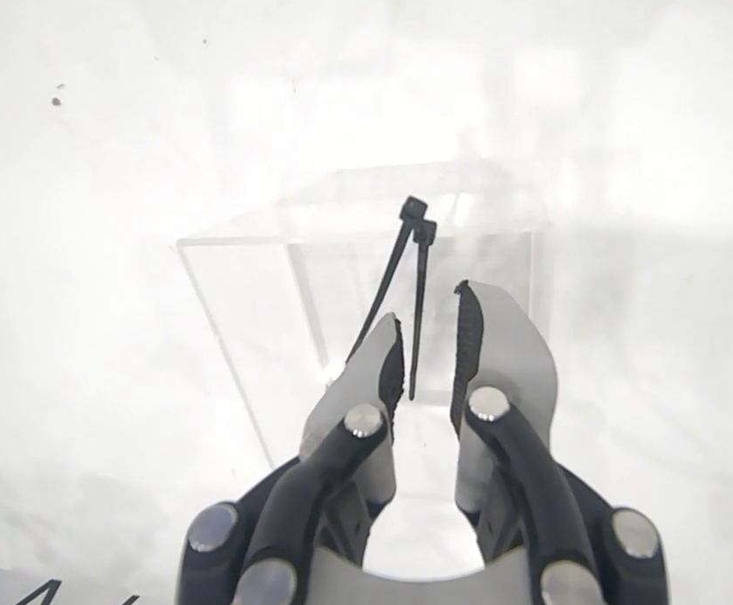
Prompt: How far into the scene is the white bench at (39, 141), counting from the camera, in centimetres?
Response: 16.1 cm

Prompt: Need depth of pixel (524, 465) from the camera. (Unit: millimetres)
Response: 65 mm

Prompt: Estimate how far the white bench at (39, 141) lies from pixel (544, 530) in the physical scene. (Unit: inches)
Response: 7.8 in

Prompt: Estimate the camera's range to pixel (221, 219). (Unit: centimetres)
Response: 15.2 cm

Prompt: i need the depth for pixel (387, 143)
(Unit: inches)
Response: 4.7 in

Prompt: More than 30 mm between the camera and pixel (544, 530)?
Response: yes

